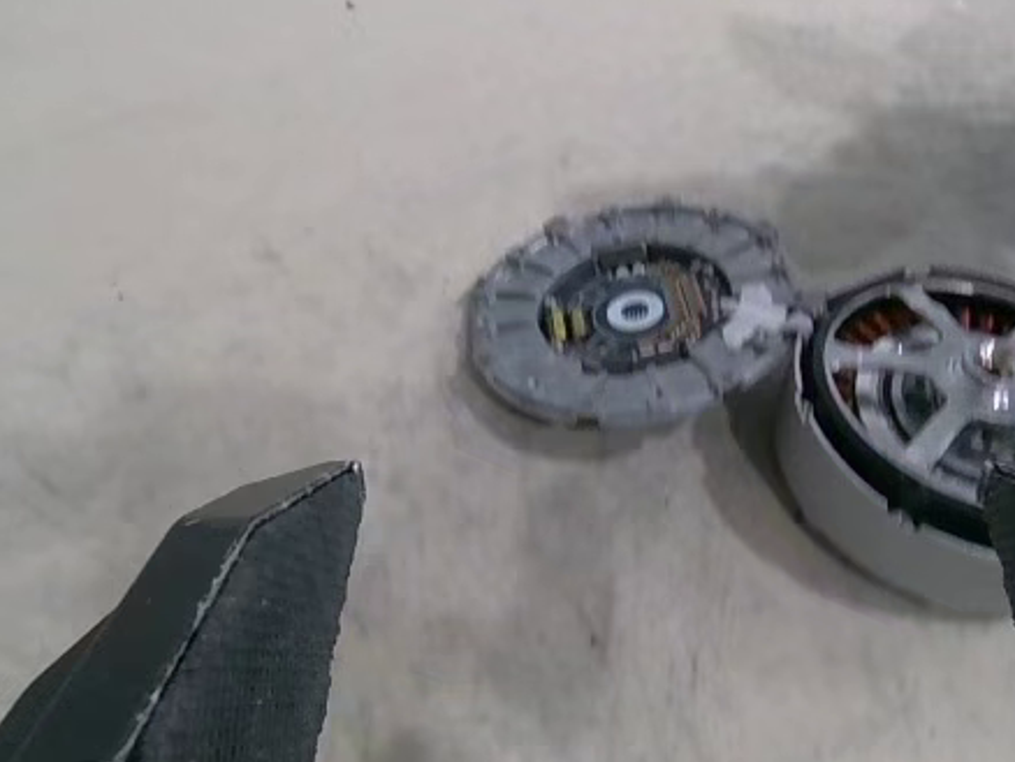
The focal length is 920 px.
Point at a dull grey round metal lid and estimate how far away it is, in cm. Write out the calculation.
Position in the image: (624, 318)
Opposite edges: (472, 349), (790, 286)
Size in pixels = √((790 − 472)² + (349 − 286)²) = 324 px
Real size ≈ 8.5 cm
Distance from the camera = focal length × real size / size in pixels = 920 × 8.5 / 324 = 24.1 cm
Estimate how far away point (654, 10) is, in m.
0.377
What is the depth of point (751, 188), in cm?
30.7
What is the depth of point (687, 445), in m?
0.238
